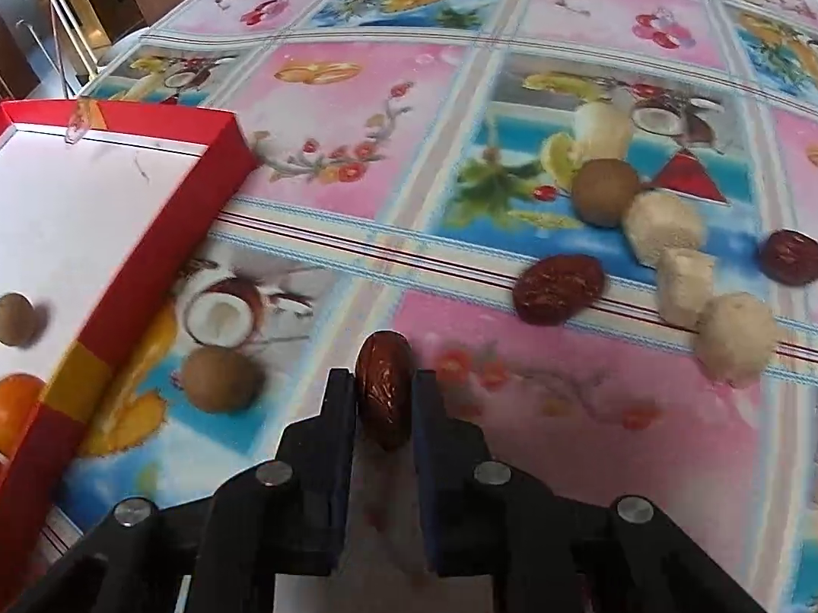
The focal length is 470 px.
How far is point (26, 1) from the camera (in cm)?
275.8
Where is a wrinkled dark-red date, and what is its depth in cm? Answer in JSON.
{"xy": [384, 395], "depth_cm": 11.6}
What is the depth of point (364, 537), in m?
0.107
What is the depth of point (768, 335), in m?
0.097
